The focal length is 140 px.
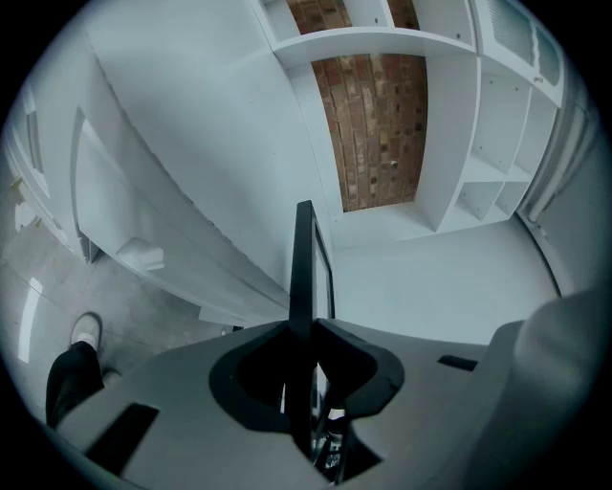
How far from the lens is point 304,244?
0.405 ft

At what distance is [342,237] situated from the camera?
27.90 inches

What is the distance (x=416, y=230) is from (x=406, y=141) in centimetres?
43.3

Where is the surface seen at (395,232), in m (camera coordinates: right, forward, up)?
(0.431, 0.638, 0.061)

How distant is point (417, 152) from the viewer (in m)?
0.55

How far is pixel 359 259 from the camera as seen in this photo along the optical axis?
657mm

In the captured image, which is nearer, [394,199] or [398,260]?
[398,260]

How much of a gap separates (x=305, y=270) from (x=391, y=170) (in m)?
0.82

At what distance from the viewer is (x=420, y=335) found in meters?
0.58

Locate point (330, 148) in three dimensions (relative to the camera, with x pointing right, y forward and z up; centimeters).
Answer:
(9.5, 51.1, 38.1)

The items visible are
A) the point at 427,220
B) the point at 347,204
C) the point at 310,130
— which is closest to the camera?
the point at 310,130

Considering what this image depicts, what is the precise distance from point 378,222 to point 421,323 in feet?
2.00

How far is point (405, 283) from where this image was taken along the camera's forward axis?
66.0 centimetres

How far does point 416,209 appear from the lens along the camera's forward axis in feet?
2.21

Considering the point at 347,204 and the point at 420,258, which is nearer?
the point at 420,258

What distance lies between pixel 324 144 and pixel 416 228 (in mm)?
575

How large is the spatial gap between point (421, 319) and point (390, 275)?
0.33 meters

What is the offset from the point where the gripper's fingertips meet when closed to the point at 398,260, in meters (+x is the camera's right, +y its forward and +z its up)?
(0.446, 0.536, -0.027)

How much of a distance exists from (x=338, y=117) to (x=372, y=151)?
0.756 ft

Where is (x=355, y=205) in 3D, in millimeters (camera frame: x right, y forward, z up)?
(304, 861, 246)

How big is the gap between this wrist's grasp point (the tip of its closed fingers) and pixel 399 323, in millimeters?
832

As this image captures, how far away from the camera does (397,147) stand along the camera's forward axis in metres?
0.55

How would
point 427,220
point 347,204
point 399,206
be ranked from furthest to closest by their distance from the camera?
point 347,204, point 399,206, point 427,220

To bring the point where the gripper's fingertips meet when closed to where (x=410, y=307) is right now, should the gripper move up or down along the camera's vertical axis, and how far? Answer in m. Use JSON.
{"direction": "down", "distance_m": 0.303}

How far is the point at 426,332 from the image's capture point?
575 millimetres

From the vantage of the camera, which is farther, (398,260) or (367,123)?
(398,260)
